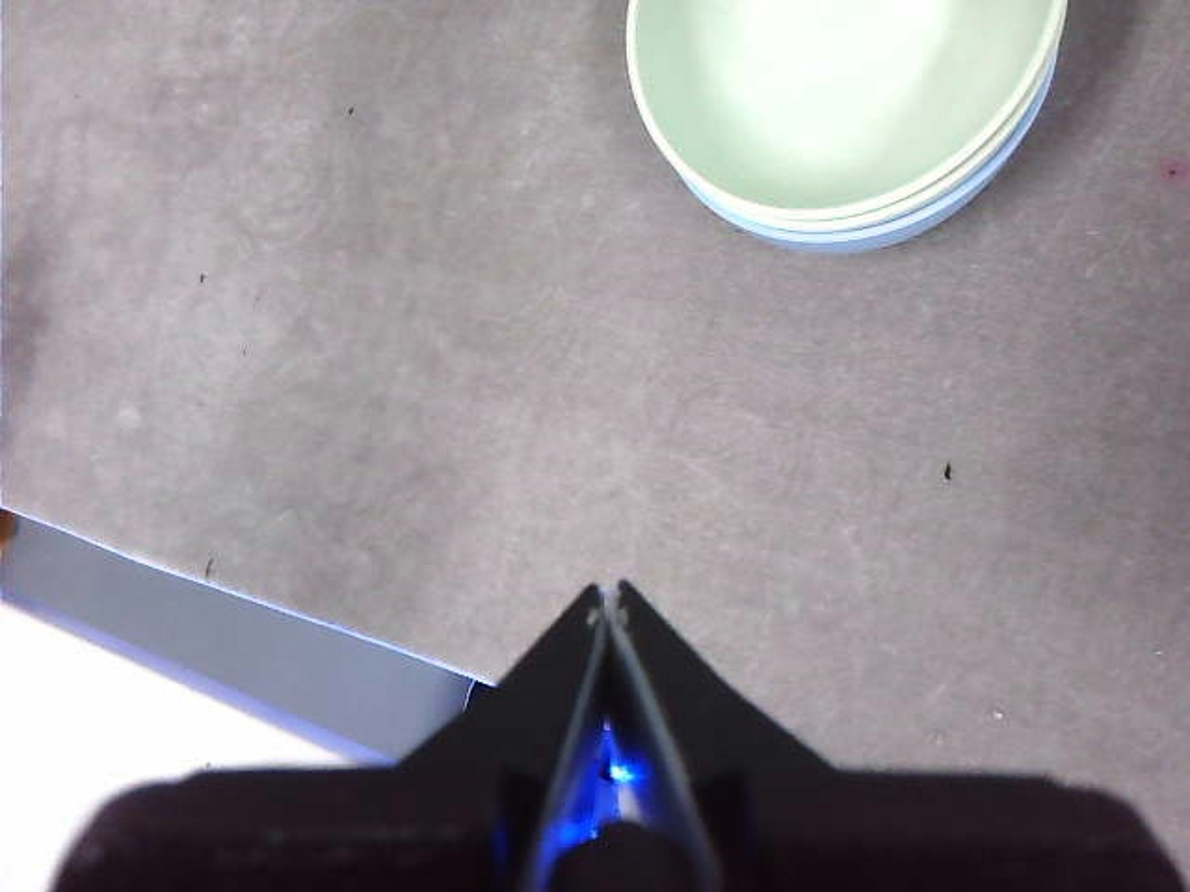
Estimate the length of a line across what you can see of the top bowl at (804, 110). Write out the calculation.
Real size: about 11.6 cm
Edges: (640, 111), (1012, 111)
Size in the image = 1012 - 640 = 372 px
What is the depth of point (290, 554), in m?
0.409
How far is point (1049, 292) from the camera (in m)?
0.310
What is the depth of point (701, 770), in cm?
7.8
